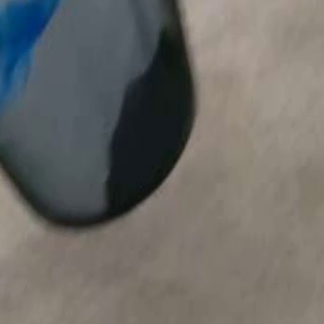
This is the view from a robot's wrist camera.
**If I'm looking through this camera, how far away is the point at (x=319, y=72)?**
About 648 mm

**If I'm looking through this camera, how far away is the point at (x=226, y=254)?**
About 481 mm

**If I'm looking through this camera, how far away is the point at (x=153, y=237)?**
About 519 mm

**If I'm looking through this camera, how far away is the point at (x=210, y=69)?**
About 716 mm

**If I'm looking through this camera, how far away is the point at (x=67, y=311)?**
About 475 mm

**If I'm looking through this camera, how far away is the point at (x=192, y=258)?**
About 486 mm

